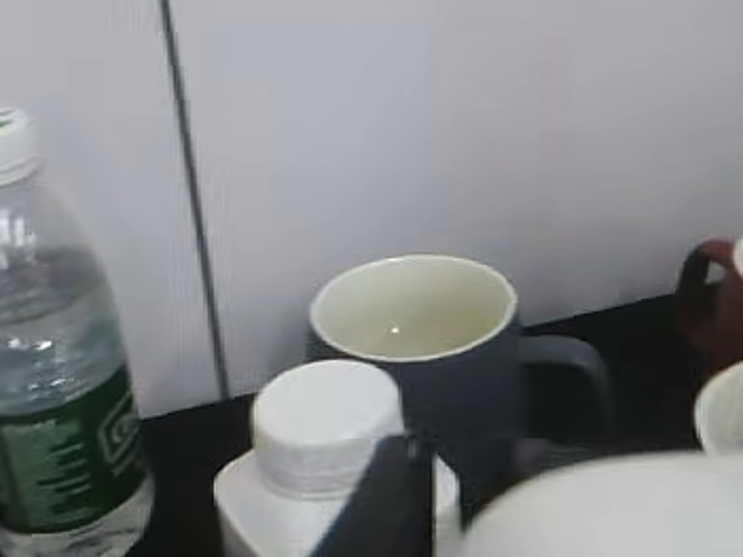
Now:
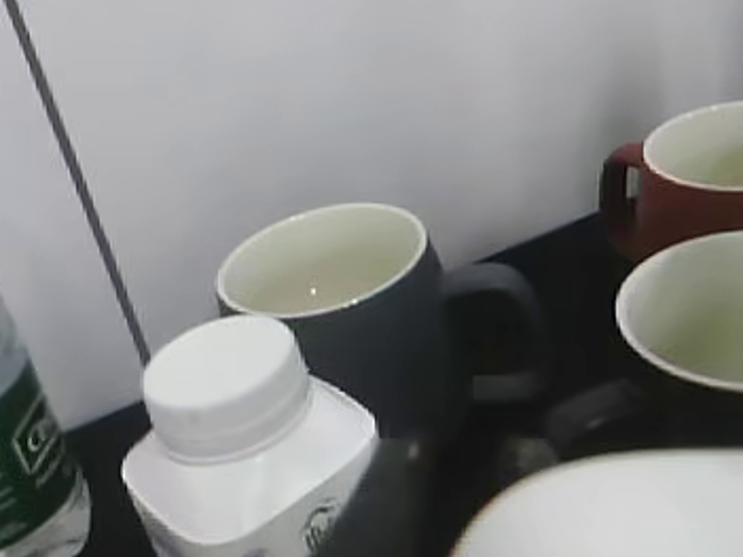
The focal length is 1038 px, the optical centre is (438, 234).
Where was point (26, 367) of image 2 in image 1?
[123, 362]
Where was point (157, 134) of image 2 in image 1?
[272, 157]
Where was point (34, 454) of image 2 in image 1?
[116, 445]
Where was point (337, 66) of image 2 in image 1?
[450, 119]
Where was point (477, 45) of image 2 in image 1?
[585, 120]
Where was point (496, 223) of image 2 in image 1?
[571, 291]
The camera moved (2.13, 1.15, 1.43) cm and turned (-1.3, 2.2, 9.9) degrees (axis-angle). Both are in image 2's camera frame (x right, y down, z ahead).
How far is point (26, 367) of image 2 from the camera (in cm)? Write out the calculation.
Same point in image 1: (123, 362)
Lens distortion: small
With the camera's turn undone = (123, 362) rotated by (1.3, -2.2, -9.9) degrees = (105, 396)
Parallax in x = 105 - 26 = 79 px
Pixels from centre = 105 - 438 = -333 px
Depth = (focal length * move right - pixels from centre * move ahead) / parallax = (1038 * 2.13 - (-333) * 1.43) / 79 = (2210.94 - (-476.19)) / 79 = 2687.13 / 79 = 34.0 cm
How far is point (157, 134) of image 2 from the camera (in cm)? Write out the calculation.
Same point in image 1: (272, 157)
Lens distortion: small
With the camera's turn undone = (272, 157) rotated by (1.3, -2.2, -9.9) degrees = (218, 166)
Parallax in x = 218 - 157 = 61 px
Pixels from centre = 218 - 438 = -220 px
Depth = (focal length * move right - pixels from centre * move ahead) / parallax = (1038 * 2.13 - (-220) * 1.43) / 61 = (2210.94 - (-314.6)) / 61 = 2525.54 / 61 = 41.4 cm
